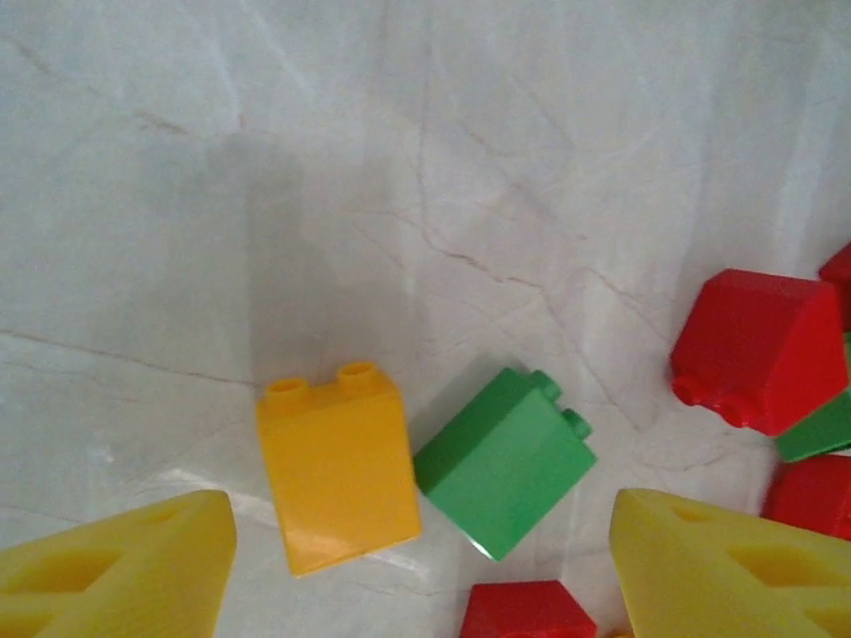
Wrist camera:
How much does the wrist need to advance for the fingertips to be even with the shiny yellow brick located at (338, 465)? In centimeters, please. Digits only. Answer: 2.0
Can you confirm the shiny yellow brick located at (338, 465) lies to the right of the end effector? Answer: No.
